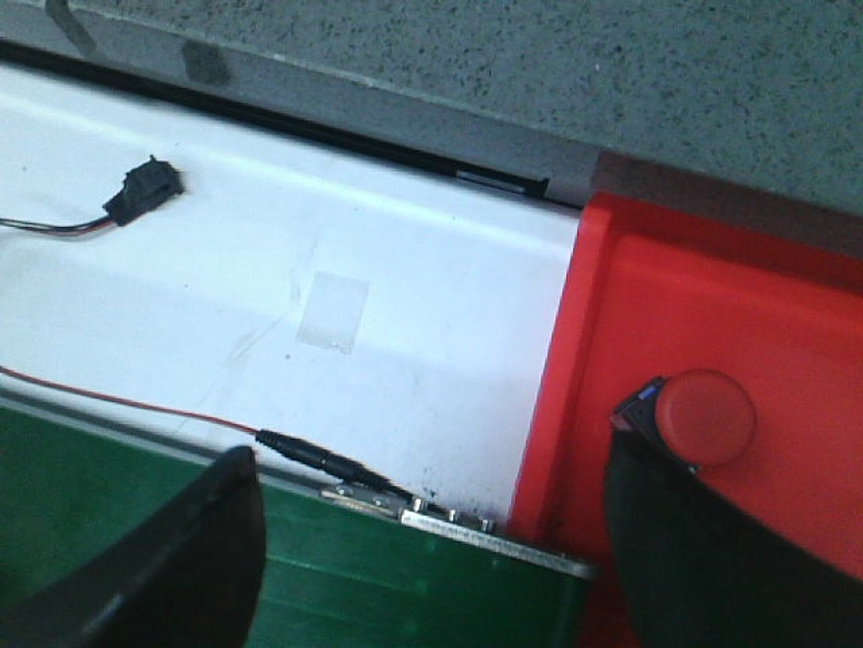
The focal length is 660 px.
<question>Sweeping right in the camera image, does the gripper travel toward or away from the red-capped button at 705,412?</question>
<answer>Toward</answer>
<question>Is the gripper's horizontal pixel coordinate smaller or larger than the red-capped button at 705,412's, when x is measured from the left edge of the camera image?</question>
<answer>Smaller</answer>
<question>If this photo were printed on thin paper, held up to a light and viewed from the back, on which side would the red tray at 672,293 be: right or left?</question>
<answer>Left</answer>
